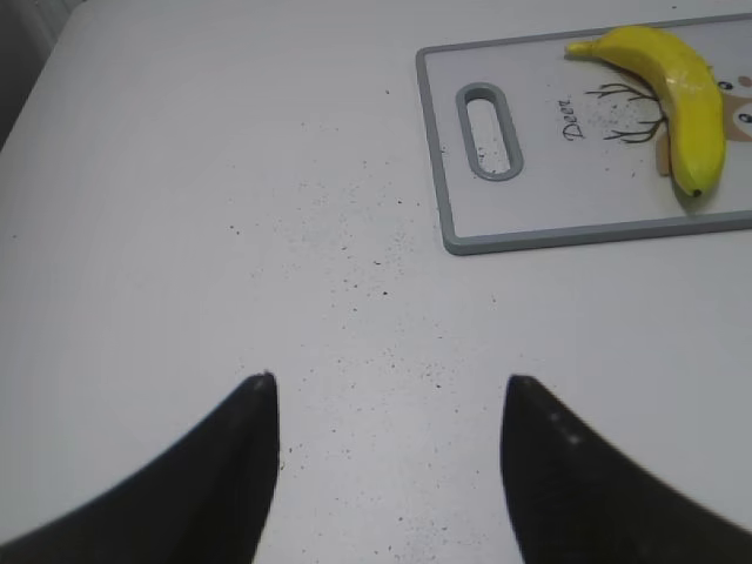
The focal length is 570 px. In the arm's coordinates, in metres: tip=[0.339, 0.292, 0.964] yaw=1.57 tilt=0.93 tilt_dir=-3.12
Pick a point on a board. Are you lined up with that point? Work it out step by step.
Board: pixel (454, 236)
Spot straight below the gripper: (393, 554)
Error right in the image ≈ 0.042 m
Error up in the image ≈ 0.198 m
Image right, in the arm's axes = (cos(yaw), sin(yaw)) = (cos(1.57), sin(1.57)) = (0.001, 1.000)
Image up, in the arm's axes = (-sin(yaw), cos(yaw)) = (-1.000, 0.001)
Move = error right × image right + error up × image up = 0.042 × (0.001, 1.000) + 0.198 × (-1.000, 0.001) = (-0.198, 0.042) m
New position = tip + move = (0.339, 0.292) + (-0.198, 0.042) = (0.141, 0.334) m
Length of the move = √((-0.198)² + 0.042²) = 0.202 m
Lined up (within 0.02 m)? 0.202 ≥ 0.02, so no
